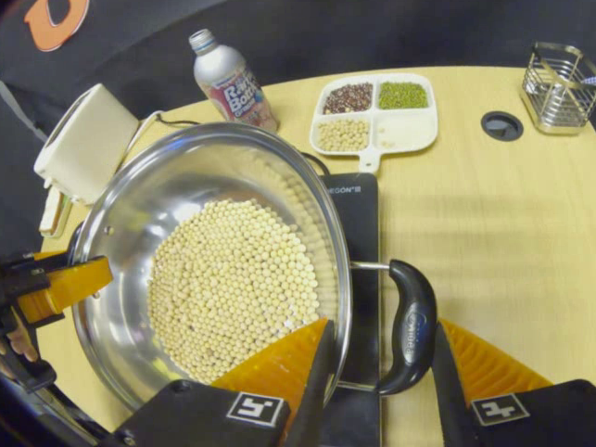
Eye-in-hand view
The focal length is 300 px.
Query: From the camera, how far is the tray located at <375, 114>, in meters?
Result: 0.34 meters, roughly.
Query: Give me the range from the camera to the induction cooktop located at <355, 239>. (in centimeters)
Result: Roughly 24 centimeters.
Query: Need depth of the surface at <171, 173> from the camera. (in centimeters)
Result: Depth: 25 centimeters.
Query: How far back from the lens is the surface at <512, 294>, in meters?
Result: Somewhere near 0.20 meters.
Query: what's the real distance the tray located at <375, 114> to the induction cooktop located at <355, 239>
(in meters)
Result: Close to 0.20 meters.
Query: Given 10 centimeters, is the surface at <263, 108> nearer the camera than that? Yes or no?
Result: No.
